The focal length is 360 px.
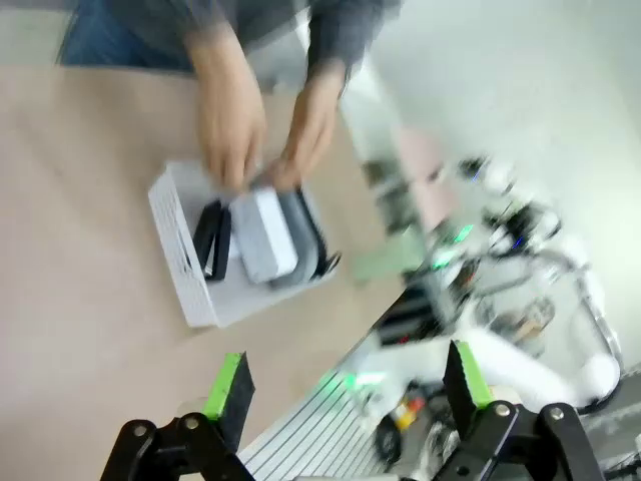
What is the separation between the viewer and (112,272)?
0.39 meters

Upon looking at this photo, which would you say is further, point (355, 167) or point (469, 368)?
point (355, 167)

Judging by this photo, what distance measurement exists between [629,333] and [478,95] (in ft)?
9.45

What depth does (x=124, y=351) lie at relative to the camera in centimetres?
37.1

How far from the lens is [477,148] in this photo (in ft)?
11.17

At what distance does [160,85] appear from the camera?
52.7 cm

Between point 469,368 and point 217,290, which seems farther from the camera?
point 217,290

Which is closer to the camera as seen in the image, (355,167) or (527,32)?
(355,167)

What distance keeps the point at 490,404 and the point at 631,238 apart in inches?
147.73

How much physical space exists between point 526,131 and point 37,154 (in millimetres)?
3726

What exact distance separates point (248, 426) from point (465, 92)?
374.6cm

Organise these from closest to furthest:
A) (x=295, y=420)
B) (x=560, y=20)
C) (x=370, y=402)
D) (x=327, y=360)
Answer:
1. (x=327, y=360)
2. (x=295, y=420)
3. (x=370, y=402)
4. (x=560, y=20)

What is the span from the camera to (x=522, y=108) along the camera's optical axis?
9.886 ft

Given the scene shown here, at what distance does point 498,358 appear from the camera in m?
0.76

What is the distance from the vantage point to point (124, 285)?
39.8 centimetres

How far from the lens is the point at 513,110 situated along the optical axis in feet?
10.09

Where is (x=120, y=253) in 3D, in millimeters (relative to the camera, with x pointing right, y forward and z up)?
(-249, 407, -9)

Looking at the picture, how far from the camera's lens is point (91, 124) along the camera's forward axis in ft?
1.34

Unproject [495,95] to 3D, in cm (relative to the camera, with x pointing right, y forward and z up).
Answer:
(175.4, 314.4, 150.7)

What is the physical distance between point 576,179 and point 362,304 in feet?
10.29

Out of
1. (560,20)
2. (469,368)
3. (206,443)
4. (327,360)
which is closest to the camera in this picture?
(206,443)

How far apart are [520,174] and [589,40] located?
1625 millimetres

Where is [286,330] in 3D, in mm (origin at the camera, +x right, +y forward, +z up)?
(-58, 616, -146)
